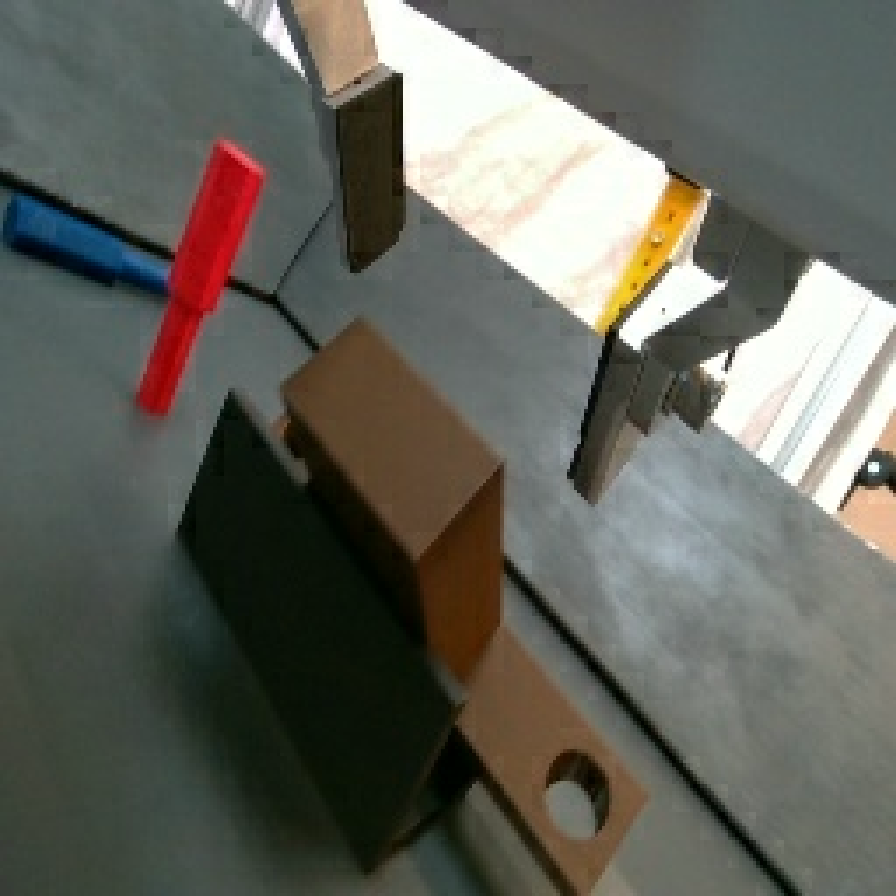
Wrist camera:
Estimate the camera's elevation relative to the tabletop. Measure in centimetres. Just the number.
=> 11.8
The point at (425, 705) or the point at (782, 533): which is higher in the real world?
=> point at (782, 533)
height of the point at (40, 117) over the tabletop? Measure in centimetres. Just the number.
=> 3.7
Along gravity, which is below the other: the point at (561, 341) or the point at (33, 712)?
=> point at (33, 712)
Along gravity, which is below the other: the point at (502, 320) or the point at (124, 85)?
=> point at (124, 85)
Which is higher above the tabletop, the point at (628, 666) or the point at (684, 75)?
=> point at (684, 75)
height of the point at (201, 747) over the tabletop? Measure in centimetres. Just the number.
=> 0.0
